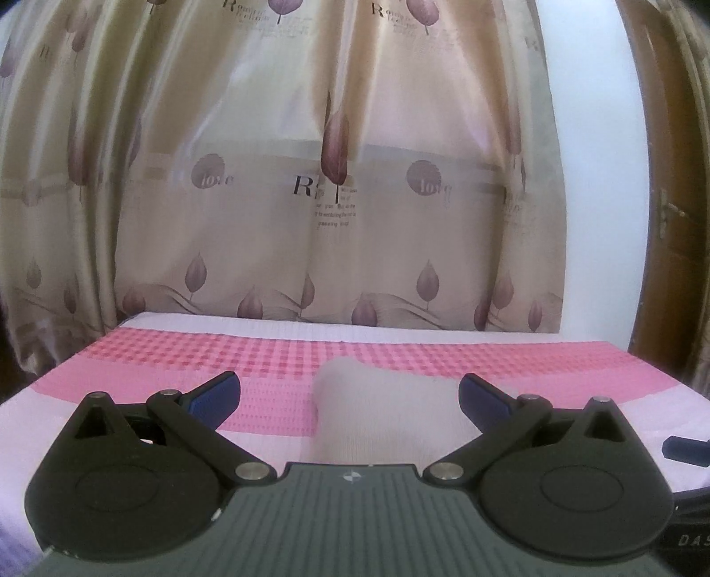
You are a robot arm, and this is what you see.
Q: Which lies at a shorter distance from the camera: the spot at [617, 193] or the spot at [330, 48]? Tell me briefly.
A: The spot at [330, 48] is closer.
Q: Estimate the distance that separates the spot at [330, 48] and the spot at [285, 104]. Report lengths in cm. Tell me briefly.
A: They're about 15.5 cm apart.
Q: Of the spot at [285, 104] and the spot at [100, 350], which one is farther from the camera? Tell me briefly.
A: Looks like the spot at [285, 104].
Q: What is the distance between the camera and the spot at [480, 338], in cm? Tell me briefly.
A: The camera is 66.0 cm from the spot at [480, 338].
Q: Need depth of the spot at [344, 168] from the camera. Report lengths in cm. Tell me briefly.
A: The spot at [344, 168] sits about 58.9 cm away.
